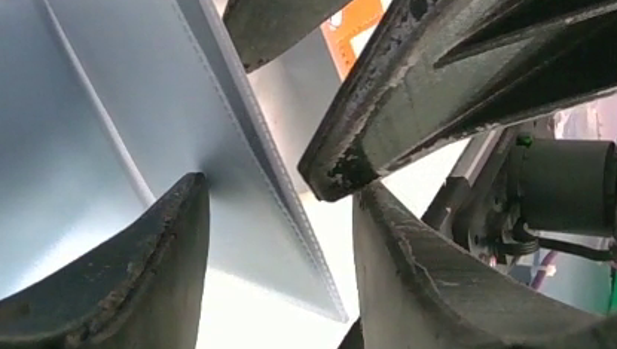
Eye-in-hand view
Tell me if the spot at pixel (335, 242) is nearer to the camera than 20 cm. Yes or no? No
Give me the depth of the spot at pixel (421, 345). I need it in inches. 2.9 in
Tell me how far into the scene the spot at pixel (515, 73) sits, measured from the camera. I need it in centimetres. 12.7 cm
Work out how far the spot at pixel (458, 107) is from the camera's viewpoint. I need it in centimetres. 12.8 cm
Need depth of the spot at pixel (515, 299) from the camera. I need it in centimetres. 7.9 cm
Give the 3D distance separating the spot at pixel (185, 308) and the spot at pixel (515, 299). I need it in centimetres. 5.6 cm
